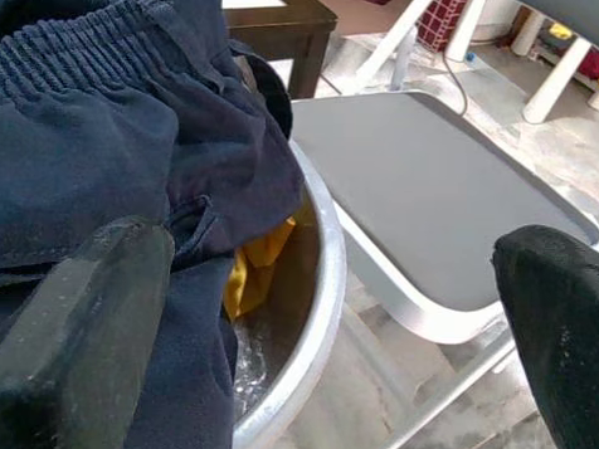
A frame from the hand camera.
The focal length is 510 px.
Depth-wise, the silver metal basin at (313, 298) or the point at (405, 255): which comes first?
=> I'd say the silver metal basin at (313, 298).
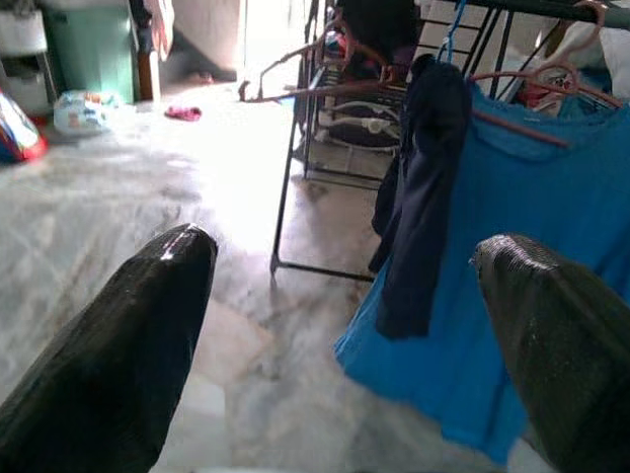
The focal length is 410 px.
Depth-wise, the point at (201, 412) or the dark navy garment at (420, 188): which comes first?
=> I'd say the dark navy garment at (420, 188).
